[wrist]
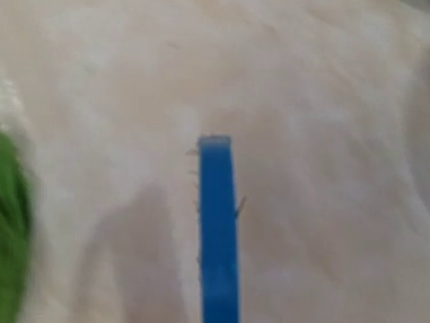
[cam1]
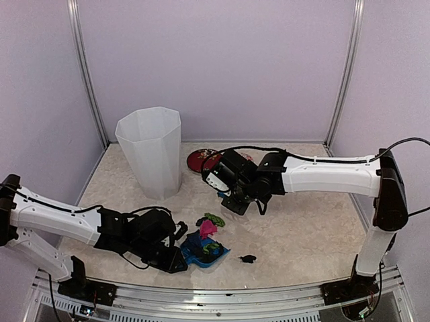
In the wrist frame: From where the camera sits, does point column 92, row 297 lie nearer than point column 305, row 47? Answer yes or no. yes
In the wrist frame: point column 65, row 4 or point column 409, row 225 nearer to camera point column 65, row 4
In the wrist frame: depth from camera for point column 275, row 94 about 10.2 inches
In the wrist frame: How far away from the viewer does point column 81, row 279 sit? about 8.3 inches
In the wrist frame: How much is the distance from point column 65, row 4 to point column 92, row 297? about 4.5 inches
